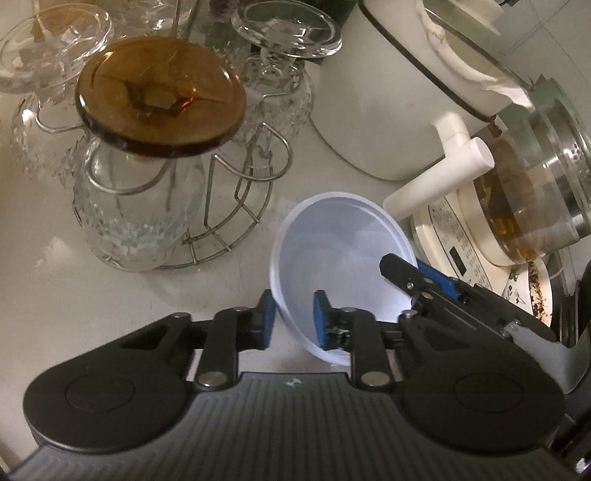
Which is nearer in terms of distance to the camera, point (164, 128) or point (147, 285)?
point (164, 128)

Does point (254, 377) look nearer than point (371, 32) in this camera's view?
Yes

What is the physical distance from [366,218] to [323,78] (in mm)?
141

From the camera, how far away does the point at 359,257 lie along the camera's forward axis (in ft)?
0.677

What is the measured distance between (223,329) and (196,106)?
0.072m

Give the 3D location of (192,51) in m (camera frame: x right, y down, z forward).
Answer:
(-0.037, -0.065, 0.079)

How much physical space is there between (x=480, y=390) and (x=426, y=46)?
19.5cm

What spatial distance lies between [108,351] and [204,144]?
0.066m

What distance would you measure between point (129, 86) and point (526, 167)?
1.000 ft

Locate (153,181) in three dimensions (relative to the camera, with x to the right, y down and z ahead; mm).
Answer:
(-58, -21, 101)

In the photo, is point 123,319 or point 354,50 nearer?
point 123,319

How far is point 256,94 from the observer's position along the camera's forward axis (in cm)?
13.7

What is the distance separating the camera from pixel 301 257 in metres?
0.186

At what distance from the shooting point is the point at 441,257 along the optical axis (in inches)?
9.18

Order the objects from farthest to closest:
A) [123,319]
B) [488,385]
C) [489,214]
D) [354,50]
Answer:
[489,214]
[354,50]
[123,319]
[488,385]

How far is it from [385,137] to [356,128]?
0.028m

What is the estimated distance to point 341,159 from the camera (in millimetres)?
271

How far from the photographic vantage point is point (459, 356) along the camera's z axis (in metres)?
0.062

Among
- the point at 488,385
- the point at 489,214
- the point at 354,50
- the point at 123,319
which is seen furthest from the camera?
the point at 489,214

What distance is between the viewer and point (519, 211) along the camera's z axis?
8.33 inches

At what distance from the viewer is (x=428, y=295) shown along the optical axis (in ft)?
0.476

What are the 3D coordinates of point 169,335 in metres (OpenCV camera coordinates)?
(-0.040, 0.033, 0.077)

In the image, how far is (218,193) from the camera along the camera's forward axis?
203 millimetres
